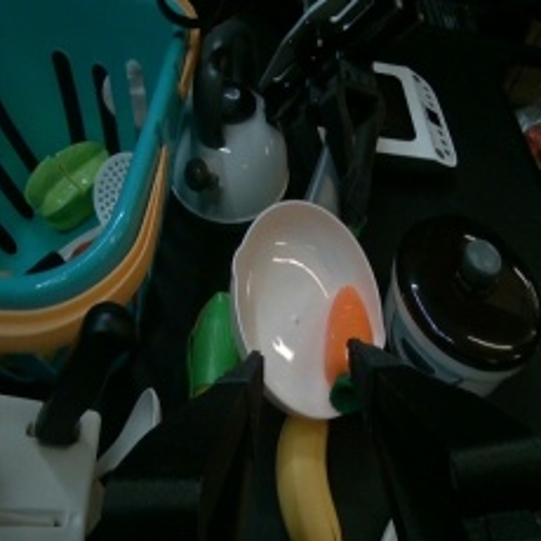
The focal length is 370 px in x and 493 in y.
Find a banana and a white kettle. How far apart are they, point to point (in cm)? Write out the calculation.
Banana: pixel (309, 495), depth ≈ 22.9 cm
White kettle: pixel (234, 170), depth ≈ 33.1 cm
Gap across the image ≈ 19.1 cm
Depth gap = 33.1 − 22.9 = 10.2 cm
Straight-line distance = √(gap across the image² + depth gap²) = √(19.1² + 10.2²) = 21.7 cm
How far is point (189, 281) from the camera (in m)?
0.324
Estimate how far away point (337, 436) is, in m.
0.281
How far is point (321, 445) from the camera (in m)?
0.245
